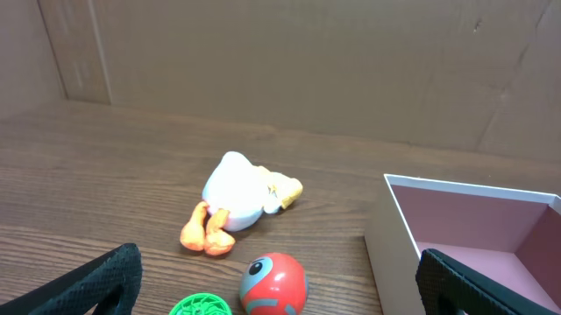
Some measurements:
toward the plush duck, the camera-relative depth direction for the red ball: farther
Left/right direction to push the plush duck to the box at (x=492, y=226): right.
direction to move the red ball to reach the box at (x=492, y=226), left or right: right
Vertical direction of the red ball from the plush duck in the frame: down
